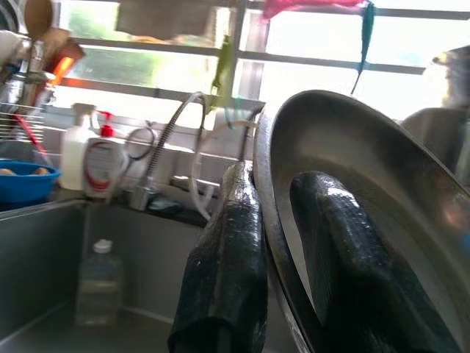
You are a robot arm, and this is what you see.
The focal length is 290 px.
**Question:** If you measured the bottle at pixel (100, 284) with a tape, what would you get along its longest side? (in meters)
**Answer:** about 0.179 metres

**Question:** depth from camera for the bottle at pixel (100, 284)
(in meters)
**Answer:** about 0.588 metres

